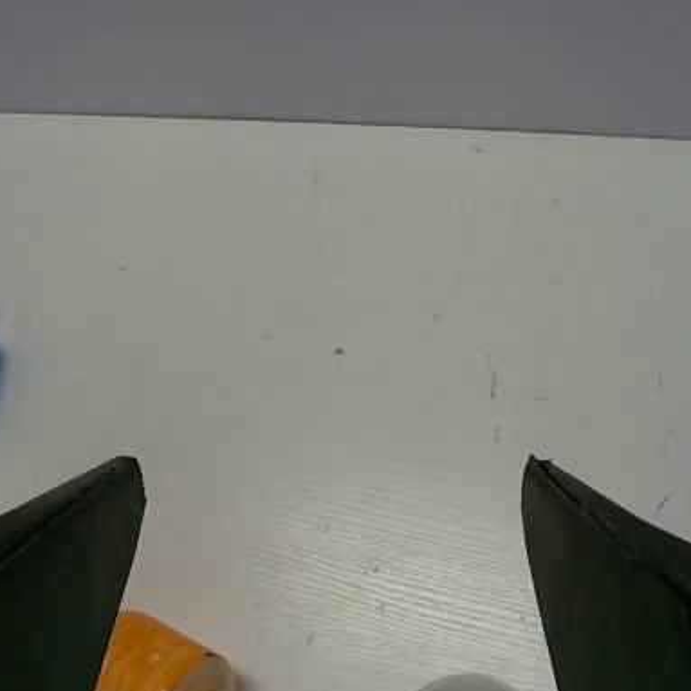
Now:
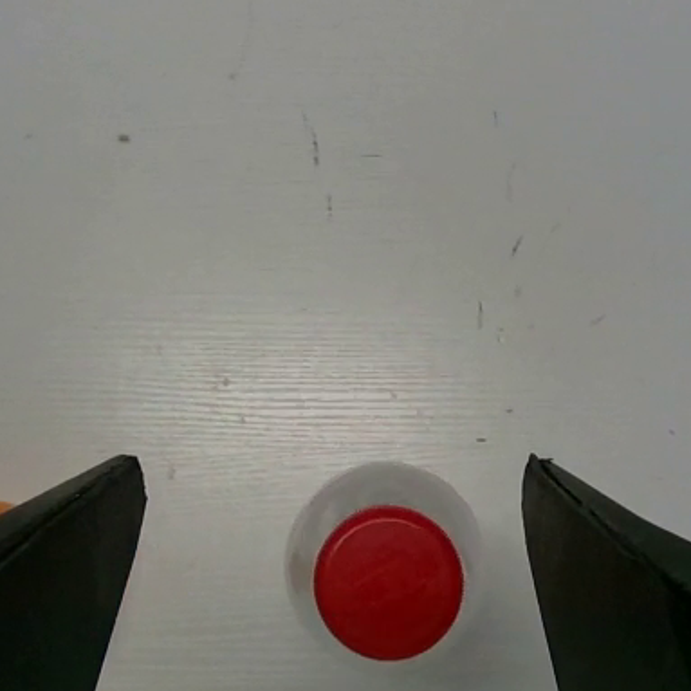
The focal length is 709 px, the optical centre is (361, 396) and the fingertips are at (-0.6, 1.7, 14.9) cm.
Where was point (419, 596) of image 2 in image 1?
out of view
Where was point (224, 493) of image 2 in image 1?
[351, 670]
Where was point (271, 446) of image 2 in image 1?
[401, 637]
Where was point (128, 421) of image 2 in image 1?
[287, 584]
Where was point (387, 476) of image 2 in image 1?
[479, 686]
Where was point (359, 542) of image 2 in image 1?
out of view
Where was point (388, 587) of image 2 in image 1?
out of view
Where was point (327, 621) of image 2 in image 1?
out of view
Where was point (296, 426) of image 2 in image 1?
[427, 624]
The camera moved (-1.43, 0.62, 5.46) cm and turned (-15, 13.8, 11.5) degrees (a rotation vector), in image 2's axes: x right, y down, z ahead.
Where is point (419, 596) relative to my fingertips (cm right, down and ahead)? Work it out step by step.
In image 1: out of view, so can't triangulate
Depth ≈ 14.5 cm
Right of the camera = (x - centre x) · depth / focal length = (419 - 361) · 14.5 / 709 = 1.2 cm
Down from the camera = (y - centre y) · depth / focal length = (596 - 396) · 14.5 / 709 = 4.1 cm
From the fingertips = (right, down, depth) - fingertips = (1.2, 4.1, 14.5) - (-0.6, 1.7, 14.9) = (1.8, 2.4, -0.4) cm
Between the fingers? maybe
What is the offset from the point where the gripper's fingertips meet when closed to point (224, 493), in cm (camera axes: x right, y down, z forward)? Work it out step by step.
In image 1: (351, 670)
Lens distortion: small
Corrected for the turn = (351, 670) rotated by (15, -13.8, -11.5) degrees = (218, 490)
Parallax in x = 218 - 224 = -6 px, too small to triangulate
Depth ≈ 37.5 cm
Right of the camera = (x - centre x) · depth / focal length = (224 - 361) · 37.5 / 709 = -7.2 cm
Down from the camera = (y - centre y) · depth / focal length = (493 - 396) · 37.5 / 709 = 5.1 cm
From the fingertips = (right, down, depth) - fingertips = (-7.2, 5.1, 37.5) - (-0.6, 1.7, 14.9) = (-6.6, 3.4, 22.6) cm
Between the fingers? no
